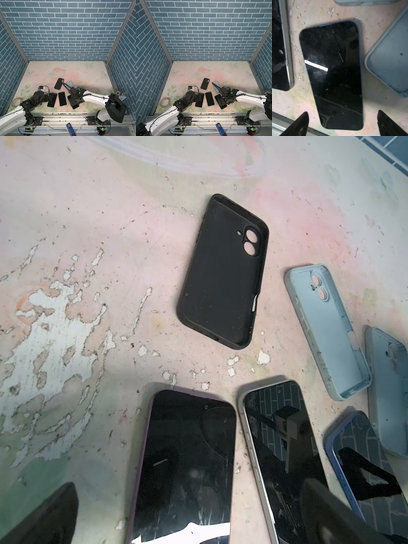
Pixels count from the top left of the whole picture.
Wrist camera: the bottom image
Relative to the jaws, the side-to-side position of the empty black phone case near [224, 274] is 1.5 inches to the right.
Depth-wise, along the approach, the empty black phone case near [224, 274] lies in front of the fingers by 6.8 inches.
From the hand camera's perspective, the empty black phone case near [224, 274] is offset from the gripper centerline by 2.2 inches up.
